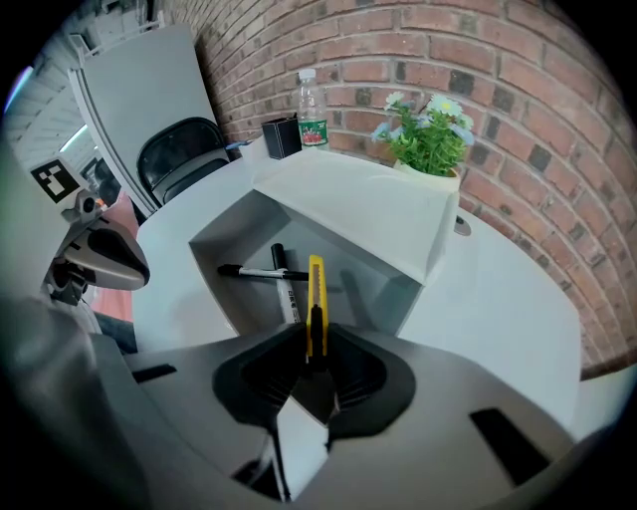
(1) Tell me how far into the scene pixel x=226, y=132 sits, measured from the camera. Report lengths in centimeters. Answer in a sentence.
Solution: Pixel x=226, y=132 is at a depth of 68.8cm.
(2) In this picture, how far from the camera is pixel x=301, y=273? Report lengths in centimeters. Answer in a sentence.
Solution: Pixel x=301, y=273 lies at roughly 15.9cm from the camera.
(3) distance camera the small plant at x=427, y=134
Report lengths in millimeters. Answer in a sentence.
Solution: The small plant at x=427, y=134 sits 146mm from the camera.
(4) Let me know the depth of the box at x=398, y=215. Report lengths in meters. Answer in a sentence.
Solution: The depth of the box at x=398, y=215 is 0.134m.
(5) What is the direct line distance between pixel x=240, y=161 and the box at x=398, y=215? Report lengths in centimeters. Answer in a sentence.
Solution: In the real scene, pixel x=240, y=161 and the box at x=398, y=215 are separated by 60.0cm, point to point.
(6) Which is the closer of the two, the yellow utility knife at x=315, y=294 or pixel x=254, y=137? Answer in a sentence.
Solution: Checking the yellow utility knife at x=315, y=294 against pixel x=254, y=137, the one with less depth is the yellow utility knife at x=315, y=294.
